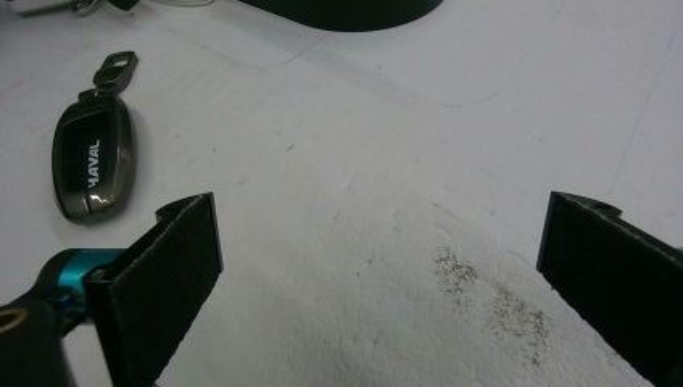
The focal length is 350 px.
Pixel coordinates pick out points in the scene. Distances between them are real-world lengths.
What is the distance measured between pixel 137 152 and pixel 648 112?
290 millimetres

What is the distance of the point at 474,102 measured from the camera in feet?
0.68

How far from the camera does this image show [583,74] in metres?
0.22

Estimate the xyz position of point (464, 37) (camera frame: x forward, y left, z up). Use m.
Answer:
(0.246, -0.087, 0.109)

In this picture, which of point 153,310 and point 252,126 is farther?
point 252,126

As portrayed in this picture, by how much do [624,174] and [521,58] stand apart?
100 mm

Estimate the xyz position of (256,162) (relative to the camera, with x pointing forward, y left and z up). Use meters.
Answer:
(0.192, 0.046, 0.017)

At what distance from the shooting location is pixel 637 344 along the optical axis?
6.6 centimetres

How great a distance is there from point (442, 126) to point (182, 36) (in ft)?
0.70

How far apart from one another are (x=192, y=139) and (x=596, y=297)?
0.656 feet

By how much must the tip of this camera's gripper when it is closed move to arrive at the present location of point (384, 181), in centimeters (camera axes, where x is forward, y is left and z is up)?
(6.6, -1.3, 1.2)

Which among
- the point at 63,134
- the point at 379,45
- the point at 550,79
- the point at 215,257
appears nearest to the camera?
the point at 215,257

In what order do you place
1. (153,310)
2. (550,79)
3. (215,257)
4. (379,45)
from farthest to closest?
(379,45) → (550,79) → (215,257) → (153,310)

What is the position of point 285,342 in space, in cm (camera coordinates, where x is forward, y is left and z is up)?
(13.7, 2.2, -5.9)

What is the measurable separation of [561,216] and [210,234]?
0.280 ft

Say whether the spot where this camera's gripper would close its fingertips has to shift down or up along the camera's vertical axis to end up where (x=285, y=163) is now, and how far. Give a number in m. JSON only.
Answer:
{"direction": "up", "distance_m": 0.022}

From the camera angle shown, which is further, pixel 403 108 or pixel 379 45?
pixel 379 45

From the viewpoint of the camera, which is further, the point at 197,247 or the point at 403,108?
the point at 403,108

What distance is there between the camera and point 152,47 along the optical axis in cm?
26.6

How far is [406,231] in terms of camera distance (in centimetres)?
16.1

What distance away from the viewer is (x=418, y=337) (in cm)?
13.4

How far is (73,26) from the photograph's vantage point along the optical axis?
0.29 m

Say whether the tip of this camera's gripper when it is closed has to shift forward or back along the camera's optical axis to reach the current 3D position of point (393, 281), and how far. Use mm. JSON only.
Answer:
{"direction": "forward", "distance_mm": 36}

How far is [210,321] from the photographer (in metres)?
0.14

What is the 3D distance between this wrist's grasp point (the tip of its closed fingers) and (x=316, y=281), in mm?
53

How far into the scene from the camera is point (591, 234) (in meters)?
0.07

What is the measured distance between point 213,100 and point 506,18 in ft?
0.71
